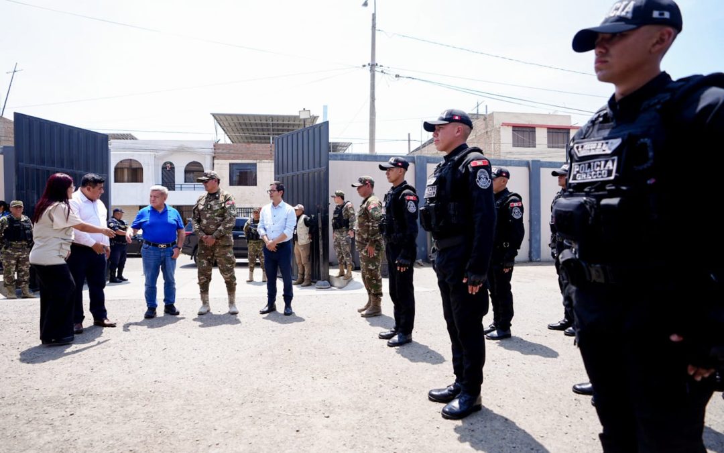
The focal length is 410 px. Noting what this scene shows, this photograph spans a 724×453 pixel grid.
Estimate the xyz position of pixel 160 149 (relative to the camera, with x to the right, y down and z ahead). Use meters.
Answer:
(-12.60, -4.78, 25.86)

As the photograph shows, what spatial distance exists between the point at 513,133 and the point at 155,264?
3133cm

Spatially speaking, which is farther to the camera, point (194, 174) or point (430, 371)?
point (194, 174)

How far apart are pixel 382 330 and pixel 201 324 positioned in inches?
94.2

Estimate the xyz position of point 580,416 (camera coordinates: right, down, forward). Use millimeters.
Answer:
(1499, 1303, 2840)

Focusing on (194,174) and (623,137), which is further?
(194,174)

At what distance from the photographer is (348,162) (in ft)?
39.5

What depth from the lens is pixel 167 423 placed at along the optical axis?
9.04ft

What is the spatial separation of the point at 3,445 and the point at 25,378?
133 cm

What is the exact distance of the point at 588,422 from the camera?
2.76 metres

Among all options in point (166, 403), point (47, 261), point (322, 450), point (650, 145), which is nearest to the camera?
point (650, 145)

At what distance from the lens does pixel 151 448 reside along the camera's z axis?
8.02 feet

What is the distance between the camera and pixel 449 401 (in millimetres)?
3043

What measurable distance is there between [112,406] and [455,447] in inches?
96.2

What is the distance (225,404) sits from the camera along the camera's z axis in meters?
3.03

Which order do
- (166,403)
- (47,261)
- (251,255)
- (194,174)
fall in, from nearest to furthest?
(166,403) → (47,261) → (251,255) → (194,174)

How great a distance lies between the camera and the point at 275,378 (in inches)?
139

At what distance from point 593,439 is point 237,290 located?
271 inches

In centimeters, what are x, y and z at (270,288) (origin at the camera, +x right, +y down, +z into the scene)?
(-136, 92, 616)

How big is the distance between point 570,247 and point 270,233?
4857 millimetres

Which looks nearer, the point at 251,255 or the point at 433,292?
the point at 433,292

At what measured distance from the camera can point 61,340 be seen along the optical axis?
14.7 feet

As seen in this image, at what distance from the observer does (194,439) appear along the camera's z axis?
2.54 meters
